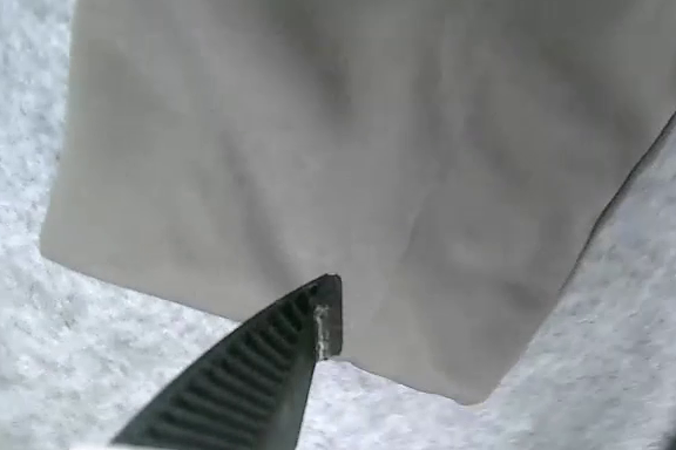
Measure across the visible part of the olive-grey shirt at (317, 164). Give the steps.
Physical size ≈ 18.4 cm
Edge pixels: (61, 164), (634, 164)
Apparent size = 634 − 61 = 573 px
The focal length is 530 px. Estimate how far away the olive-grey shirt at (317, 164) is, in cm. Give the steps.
Distance = focal length × physical size / apparent size = 530 × 18.4 / 573 = 17.0 cm
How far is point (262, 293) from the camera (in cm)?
19.7
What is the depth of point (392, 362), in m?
0.214
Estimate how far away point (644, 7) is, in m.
0.147
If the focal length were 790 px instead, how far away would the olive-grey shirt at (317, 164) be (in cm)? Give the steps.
Distance = focal length × physical size / apparent size = 790 × 18.4 / 573 = 25.4 cm
